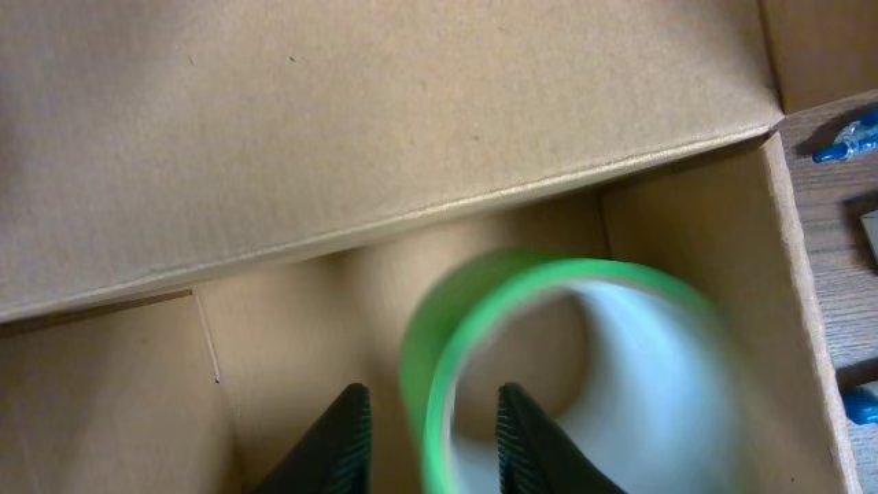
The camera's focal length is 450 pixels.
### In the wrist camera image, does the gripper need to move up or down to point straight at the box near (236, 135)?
up

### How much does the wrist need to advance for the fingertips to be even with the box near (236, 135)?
2.3 centimeters

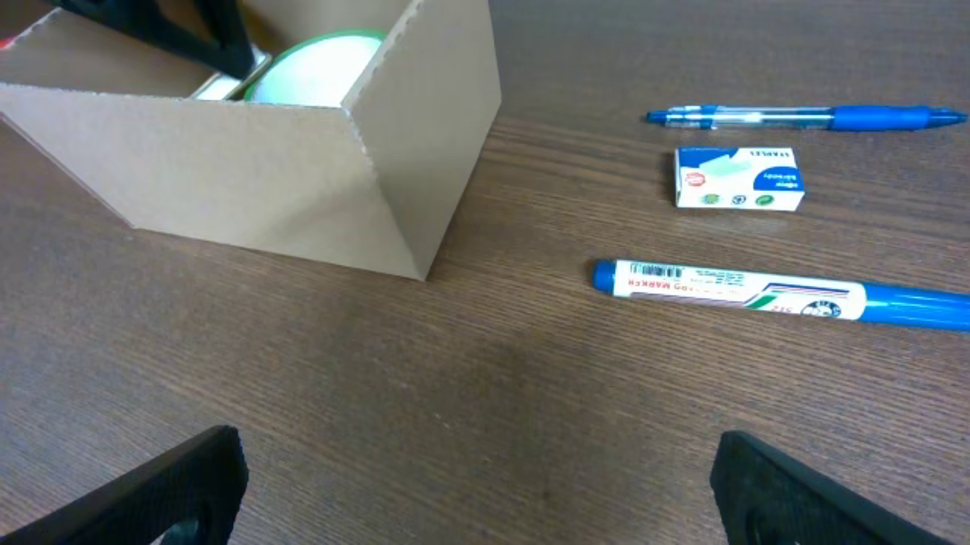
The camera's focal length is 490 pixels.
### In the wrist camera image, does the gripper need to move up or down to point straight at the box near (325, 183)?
up

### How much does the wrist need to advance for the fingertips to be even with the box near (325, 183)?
11.4 centimeters

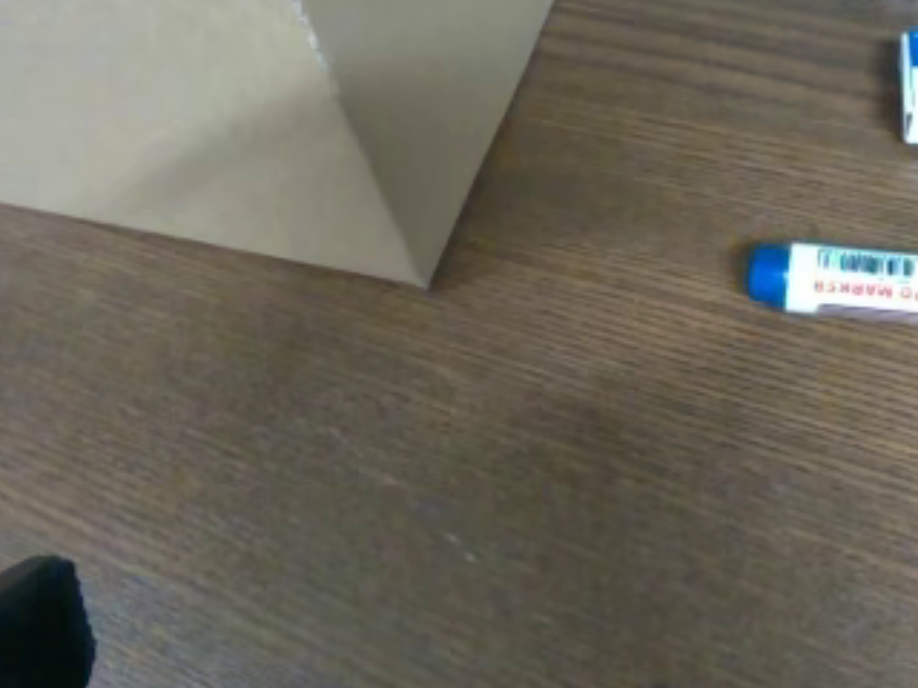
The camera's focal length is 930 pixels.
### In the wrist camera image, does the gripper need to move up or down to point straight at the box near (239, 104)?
up

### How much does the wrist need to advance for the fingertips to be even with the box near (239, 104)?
11.5 centimeters

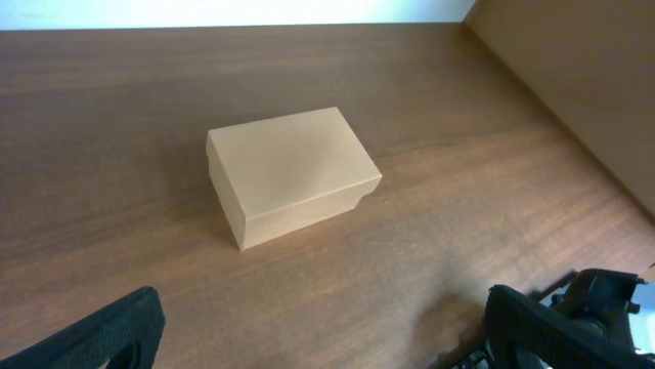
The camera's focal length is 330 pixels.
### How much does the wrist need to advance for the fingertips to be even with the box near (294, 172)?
31.2 centimeters

